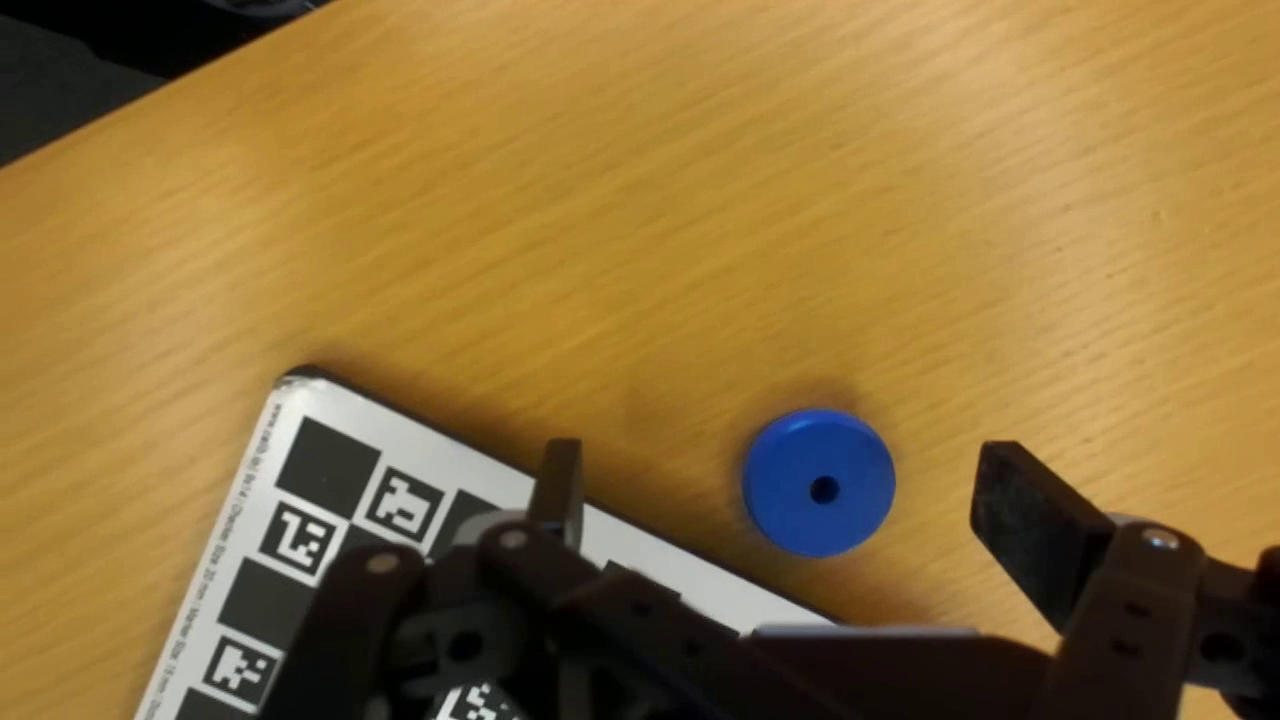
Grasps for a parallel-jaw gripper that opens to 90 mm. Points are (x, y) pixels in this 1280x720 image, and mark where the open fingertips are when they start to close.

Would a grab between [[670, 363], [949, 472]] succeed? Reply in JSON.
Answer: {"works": false, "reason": "slips"}

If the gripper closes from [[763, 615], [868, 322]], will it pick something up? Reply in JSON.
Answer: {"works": true}

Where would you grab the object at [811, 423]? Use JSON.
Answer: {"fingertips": [[717, 540], [909, 406]]}

